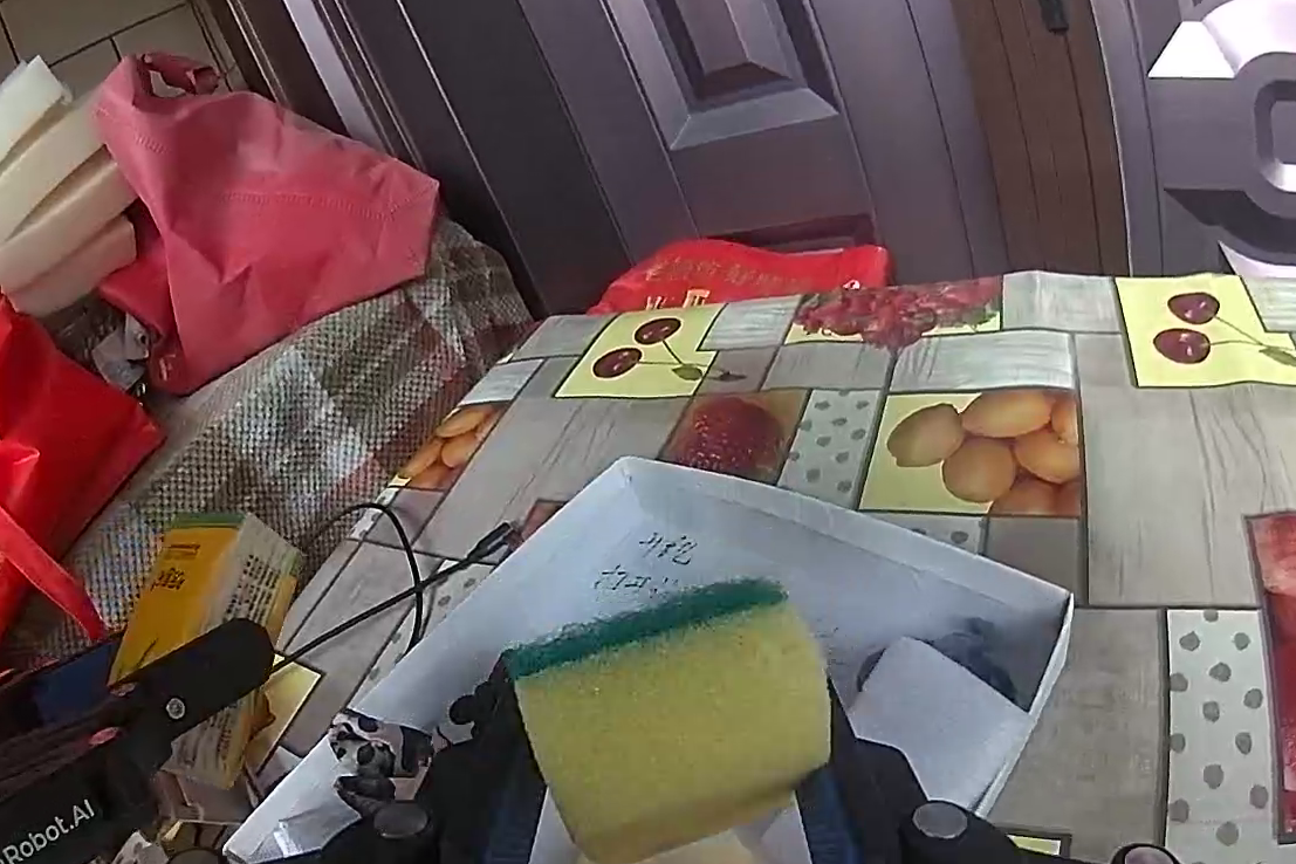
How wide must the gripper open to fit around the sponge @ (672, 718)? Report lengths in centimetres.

3.9 cm or so.

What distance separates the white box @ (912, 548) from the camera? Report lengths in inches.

The white box @ (912, 548) sits about 11.2 in away.

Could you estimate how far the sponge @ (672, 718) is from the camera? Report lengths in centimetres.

Somewhere near 8.8 cm.

